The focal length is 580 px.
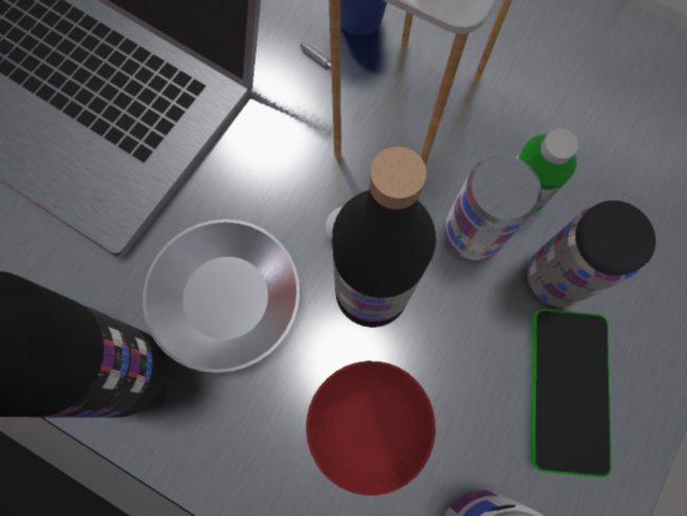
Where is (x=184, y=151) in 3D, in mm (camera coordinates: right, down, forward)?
(-171, -115, 631)

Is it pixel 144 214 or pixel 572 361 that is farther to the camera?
pixel 144 214

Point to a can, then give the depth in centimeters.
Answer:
[492, 206], 49.7 centimeters

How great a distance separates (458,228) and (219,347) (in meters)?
0.26

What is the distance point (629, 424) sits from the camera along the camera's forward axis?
0.57 m

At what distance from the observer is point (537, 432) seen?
557 millimetres

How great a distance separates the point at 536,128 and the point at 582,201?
9.8cm

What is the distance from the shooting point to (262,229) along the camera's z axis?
0.59 meters

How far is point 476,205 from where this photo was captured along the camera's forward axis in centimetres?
49.9

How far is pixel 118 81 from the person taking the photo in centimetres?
65.3

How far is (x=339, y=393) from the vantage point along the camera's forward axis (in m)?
0.56

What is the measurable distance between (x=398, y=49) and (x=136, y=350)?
43.9cm

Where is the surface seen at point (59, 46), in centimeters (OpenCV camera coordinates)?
(-31.9, -23.7, 66.4)

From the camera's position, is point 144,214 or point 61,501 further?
point 61,501

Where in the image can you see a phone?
(570, 393)

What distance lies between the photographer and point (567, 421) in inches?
22.02

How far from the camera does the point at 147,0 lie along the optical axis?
2.093 ft

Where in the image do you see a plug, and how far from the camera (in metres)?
[315,54], 0.667 metres

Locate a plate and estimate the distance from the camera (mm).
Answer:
(221, 296), 597 mm

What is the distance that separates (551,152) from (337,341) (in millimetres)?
272

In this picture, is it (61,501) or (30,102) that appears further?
(61,501)
